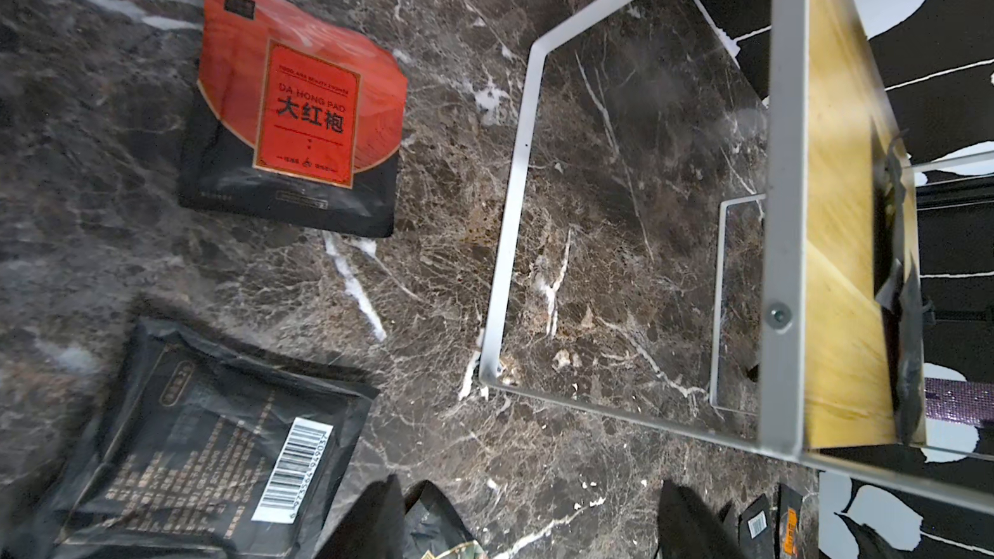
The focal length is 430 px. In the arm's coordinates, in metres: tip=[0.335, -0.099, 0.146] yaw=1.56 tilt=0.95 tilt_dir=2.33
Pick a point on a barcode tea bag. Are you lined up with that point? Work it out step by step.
Barcode tea bag: at (193, 492)
Going straight down, the gripper lands at: (341, 419)
Error right in the image ≈ -0.049 m
Error up in the image ≈ -0.017 m
Image right, in the arm's axes = (cos(yaw), sin(yaw)) = (cos(1.56), sin(1.56)) = (0.011, 1.000)
Image up, in the arm's axes = (-sin(yaw), cos(yaw)) = (-1.000, 0.011)
Move = error right × image right + error up × image up = -0.049 × (0.011, 1.000) + (-0.017) × (-1.000, 0.011) = (0.016, -0.049) m
Target = tip + move = (0.335, -0.099) + (0.016, -0.049) = (0.351, -0.148) m
Length of the move = √(0.016² + (-0.049)²) = 0.052 m
Lined up (within 0.02 m)? 0.052 ≥ 0.02, so no
